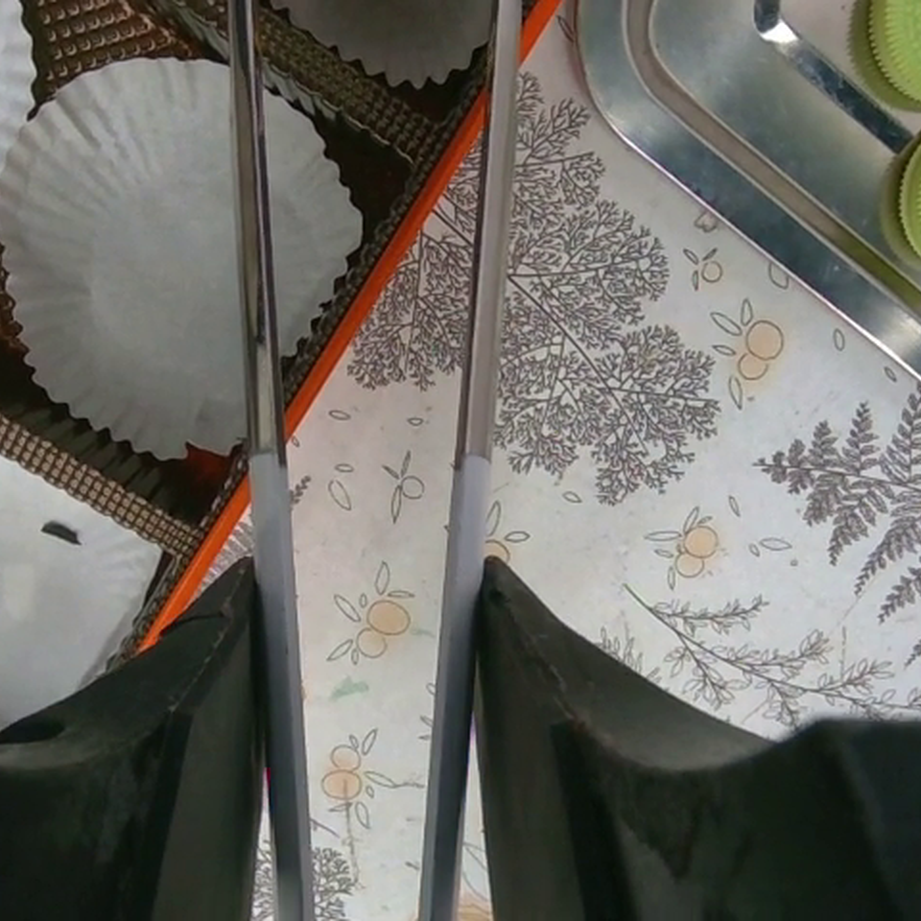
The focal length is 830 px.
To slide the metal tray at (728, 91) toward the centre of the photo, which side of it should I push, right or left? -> right
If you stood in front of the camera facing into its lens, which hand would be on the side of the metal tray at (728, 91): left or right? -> left
